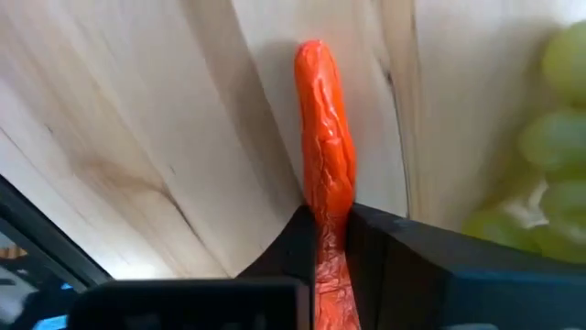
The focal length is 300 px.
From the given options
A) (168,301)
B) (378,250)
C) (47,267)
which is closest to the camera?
(168,301)

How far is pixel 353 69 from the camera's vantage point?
0.08 m

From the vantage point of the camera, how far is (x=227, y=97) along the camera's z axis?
8.6cm

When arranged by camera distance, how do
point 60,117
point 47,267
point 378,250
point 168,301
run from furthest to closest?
point 47,267
point 60,117
point 378,250
point 168,301

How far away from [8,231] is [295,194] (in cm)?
11.0

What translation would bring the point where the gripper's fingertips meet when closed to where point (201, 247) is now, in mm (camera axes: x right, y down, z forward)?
(-50, 15, 12)

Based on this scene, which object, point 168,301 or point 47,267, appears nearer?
point 168,301

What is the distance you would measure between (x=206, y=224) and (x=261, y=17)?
0.08 metres

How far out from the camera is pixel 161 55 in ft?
0.26

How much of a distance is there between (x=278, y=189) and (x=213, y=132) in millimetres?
30

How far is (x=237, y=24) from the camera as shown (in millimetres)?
76

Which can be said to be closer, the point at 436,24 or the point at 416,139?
the point at 436,24

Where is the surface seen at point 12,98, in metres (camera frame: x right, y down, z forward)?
(-0.082, -0.019, 0.084)

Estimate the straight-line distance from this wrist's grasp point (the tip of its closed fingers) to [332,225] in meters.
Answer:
0.01

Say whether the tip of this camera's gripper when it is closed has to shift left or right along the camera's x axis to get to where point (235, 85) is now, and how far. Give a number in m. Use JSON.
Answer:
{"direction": "left", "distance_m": 0.029}

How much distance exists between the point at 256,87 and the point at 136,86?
34 millimetres

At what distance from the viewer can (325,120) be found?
83 mm

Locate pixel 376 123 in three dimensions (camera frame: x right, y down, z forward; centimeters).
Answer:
(2.5, -1.4, 9.4)

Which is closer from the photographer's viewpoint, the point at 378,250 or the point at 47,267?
the point at 378,250

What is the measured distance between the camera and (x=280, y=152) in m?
0.10

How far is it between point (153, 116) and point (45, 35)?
0.103ft

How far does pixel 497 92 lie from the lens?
9.0cm

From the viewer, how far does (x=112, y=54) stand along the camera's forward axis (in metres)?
0.08

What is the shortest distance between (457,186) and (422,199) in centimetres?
1.3

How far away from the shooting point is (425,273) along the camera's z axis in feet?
0.15

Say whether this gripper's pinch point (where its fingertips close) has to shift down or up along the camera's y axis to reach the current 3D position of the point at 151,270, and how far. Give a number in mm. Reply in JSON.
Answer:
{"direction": "down", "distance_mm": 27}

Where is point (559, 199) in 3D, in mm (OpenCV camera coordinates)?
(68, 9, 77)
